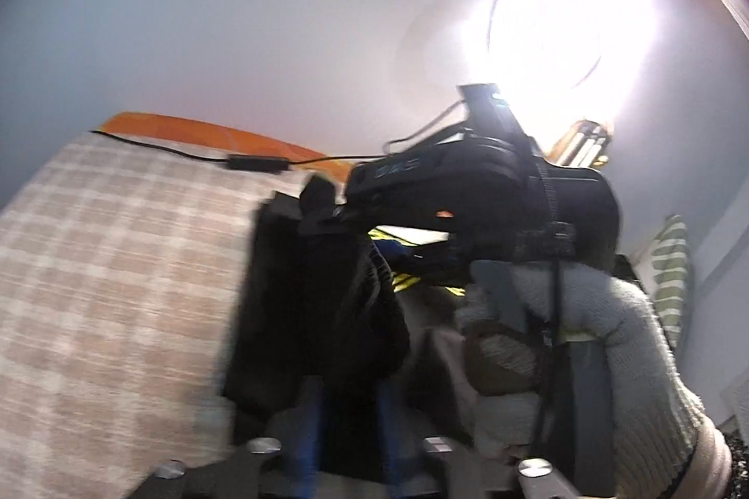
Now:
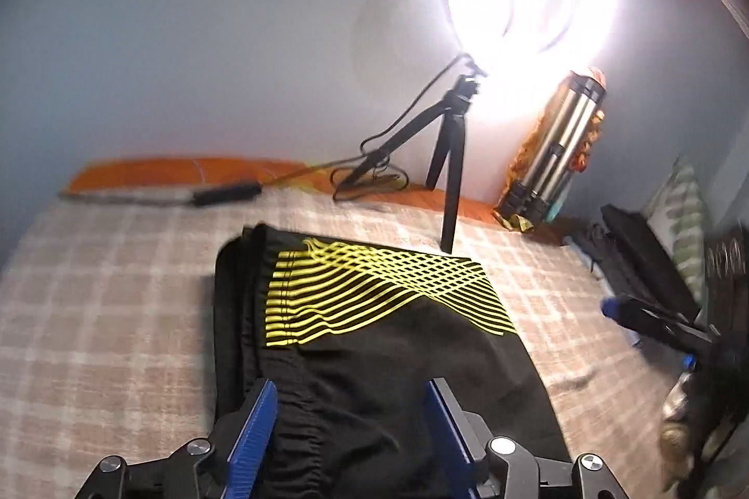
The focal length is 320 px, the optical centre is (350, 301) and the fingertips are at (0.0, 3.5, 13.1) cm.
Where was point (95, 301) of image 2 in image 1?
[120, 226]
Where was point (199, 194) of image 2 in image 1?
[234, 156]
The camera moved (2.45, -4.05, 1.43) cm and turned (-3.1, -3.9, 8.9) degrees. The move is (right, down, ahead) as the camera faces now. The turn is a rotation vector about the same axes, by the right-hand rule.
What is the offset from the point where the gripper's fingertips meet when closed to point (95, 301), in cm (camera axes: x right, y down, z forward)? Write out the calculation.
Same point in image 1: (120, 226)
Lens distortion: too large to triangulate
Depth ~ 18.4 cm
Right of the camera ~ -19.2 cm
Down from the camera ~ 0.0 cm
Offset = (right, down, depth) - fingertips = (-19.2, 0.0, 18.4) - (0.0, 3.5, 13.1) = (-19.2, -3.5, 5.3) cm
If I closed now, would that point be between the fingertips? no
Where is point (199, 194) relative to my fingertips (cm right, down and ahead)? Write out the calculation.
Same point in image 1: (234, 156)
Lens distortion: too large to triangulate
Depth ~ 27.7 cm
Right of the camera ~ -14.8 cm
Down from the camera ~ -10.5 cm
Offset = (right, down, depth) - fingertips = (-14.8, -10.5, 27.7) - (0.0, 3.5, 13.1) = (-14.8, -14.0, 14.6) cm
If I closed now, would that point be between the fingertips? no
